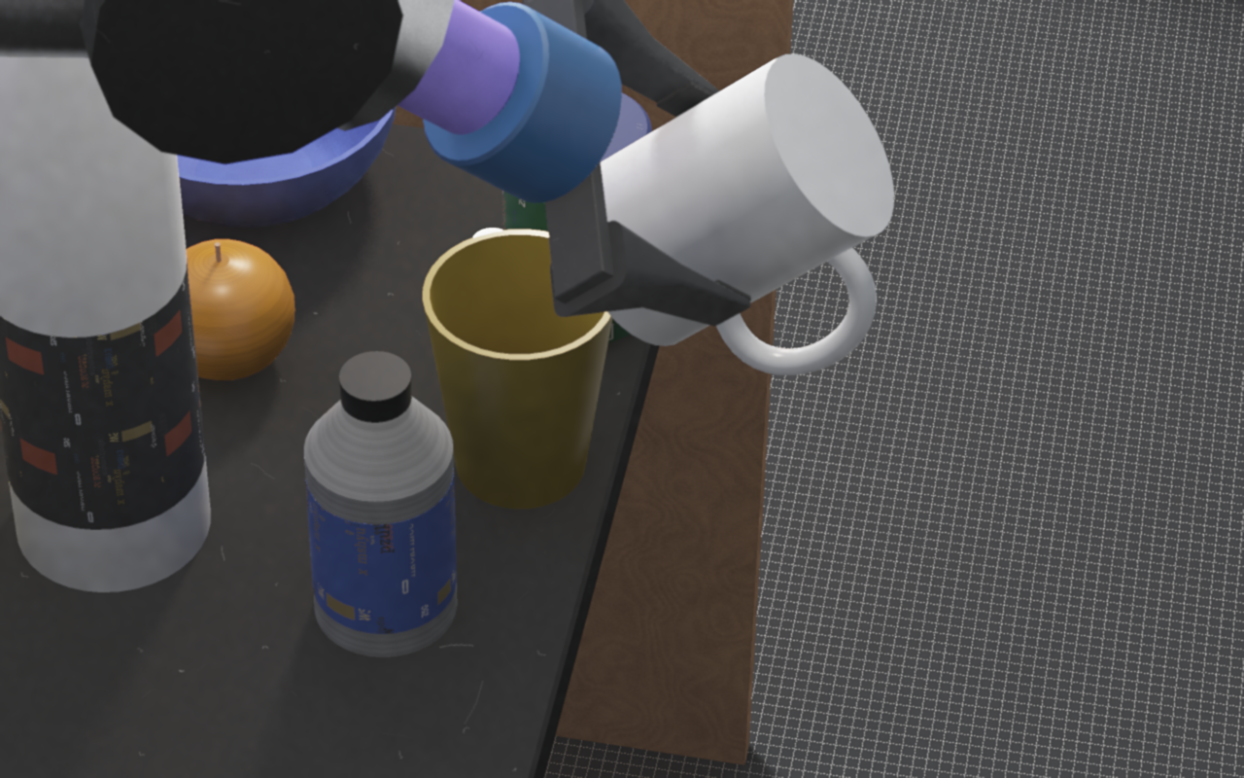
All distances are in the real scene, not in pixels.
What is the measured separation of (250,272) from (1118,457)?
1.251m

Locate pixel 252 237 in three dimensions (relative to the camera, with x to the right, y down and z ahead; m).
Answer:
(-0.183, -0.075, 1.751)

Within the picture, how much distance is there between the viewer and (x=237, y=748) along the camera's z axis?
1.511 meters

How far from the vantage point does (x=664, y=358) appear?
7.435ft

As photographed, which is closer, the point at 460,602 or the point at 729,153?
the point at 729,153

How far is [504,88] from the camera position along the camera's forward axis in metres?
1.182

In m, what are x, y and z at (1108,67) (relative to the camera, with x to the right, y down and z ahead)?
(0.428, -0.283, 3.109)

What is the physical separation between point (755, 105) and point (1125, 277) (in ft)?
5.591

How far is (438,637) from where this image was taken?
155.8cm

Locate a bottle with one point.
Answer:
[381, 513]

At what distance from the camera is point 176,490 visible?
1.555m

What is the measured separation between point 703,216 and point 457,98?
12.2 cm

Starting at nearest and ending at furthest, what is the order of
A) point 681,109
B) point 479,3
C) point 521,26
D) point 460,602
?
point 521,26, point 681,109, point 460,602, point 479,3

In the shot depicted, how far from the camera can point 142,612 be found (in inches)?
61.71

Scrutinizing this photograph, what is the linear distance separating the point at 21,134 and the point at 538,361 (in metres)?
0.256

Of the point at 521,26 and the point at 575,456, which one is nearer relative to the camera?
the point at 521,26

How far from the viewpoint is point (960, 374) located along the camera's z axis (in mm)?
2821

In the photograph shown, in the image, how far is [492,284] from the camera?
5.275 ft
